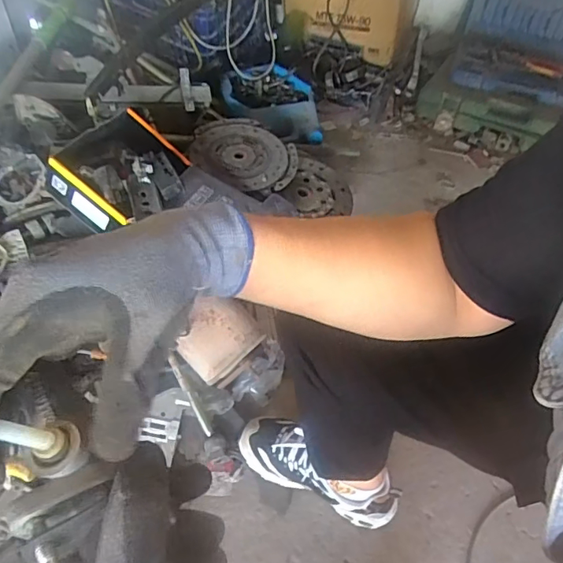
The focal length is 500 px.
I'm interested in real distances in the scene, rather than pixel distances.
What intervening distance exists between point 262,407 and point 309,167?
0.577 m

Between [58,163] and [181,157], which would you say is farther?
[181,157]

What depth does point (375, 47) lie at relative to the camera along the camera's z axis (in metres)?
1.612

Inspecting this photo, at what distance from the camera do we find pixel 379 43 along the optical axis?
160.8 centimetres

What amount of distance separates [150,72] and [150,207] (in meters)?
0.502

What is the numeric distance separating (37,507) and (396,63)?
1665 mm

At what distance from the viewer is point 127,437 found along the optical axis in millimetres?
204

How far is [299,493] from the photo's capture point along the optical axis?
2.527 feet

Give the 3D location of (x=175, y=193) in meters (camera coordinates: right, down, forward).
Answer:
(-0.191, -0.155, 0.946)

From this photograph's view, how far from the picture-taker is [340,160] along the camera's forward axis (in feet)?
4.411

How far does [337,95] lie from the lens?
1504 millimetres

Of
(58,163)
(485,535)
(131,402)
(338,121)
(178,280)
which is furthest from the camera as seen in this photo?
(338,121)

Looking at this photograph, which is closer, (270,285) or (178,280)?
(178,280)

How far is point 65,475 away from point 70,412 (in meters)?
0.042

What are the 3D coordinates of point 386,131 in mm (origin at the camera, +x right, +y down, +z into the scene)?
(300, -417, 1482)

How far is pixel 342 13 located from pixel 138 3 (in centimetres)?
55.9

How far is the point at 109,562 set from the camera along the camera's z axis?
18.2 cm

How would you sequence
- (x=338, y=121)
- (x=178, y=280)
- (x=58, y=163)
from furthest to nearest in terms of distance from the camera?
(x=338, y=121) > (x=58, y=163) > (x=178, y=280)

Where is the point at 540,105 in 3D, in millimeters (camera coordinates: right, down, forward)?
(706, -469, 1412)

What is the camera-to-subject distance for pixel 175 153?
1.032 meters

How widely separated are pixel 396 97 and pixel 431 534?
1.224 meters

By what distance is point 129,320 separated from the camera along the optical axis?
22.5cm

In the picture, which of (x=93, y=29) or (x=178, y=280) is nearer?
(x=178, y=280)
